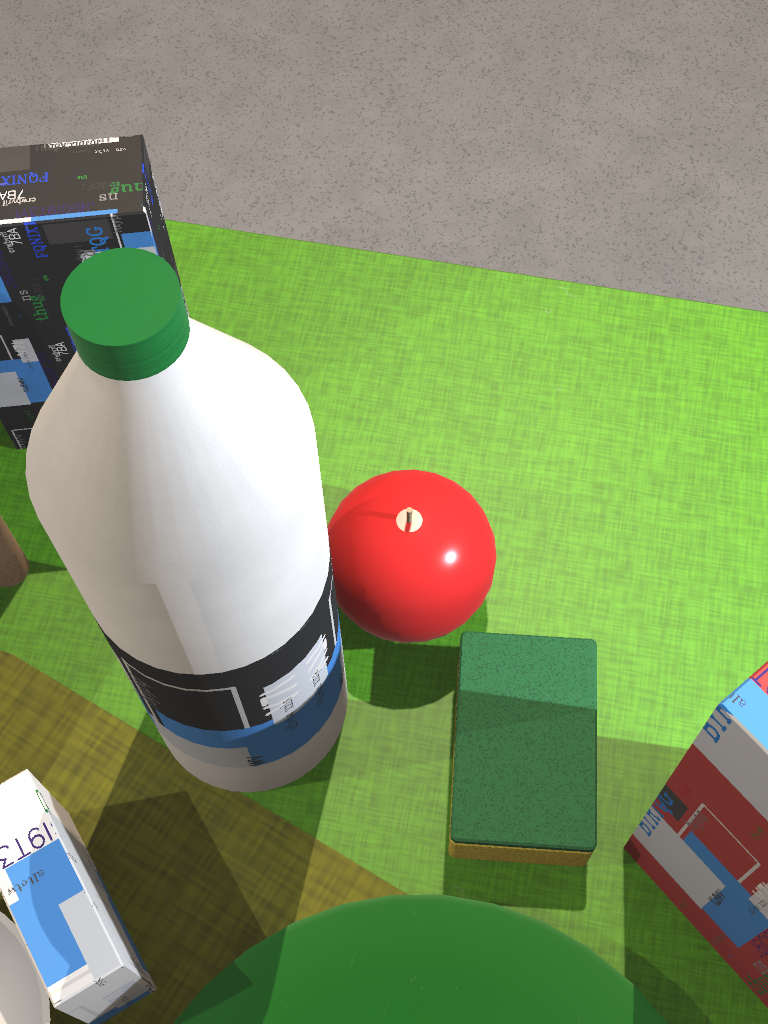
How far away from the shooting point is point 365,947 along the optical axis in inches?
21.27

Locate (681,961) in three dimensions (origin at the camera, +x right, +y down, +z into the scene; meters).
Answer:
(0.125, 0.189, 0.552)

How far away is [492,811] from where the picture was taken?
1.791 feet

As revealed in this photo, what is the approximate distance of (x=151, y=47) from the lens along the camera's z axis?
2010 mm

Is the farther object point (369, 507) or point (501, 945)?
point (369, 507)

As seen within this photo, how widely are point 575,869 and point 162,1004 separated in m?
0.183

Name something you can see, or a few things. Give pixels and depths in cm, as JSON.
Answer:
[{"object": "box", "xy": [64, 907], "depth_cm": 49.4}]

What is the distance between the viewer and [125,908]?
0.565 metres

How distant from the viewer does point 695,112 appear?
193.4cm

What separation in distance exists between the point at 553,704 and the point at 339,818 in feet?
0.353

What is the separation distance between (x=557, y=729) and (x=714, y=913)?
0.096m

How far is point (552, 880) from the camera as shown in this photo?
568 mm

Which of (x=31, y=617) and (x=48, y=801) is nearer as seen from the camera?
(x=48, y=801)

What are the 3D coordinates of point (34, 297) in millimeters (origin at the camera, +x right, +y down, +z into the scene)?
(-148, -91, 559)

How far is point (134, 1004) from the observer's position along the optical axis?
547 mm

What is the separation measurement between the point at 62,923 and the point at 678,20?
73.42 inches

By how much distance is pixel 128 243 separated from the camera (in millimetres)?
534
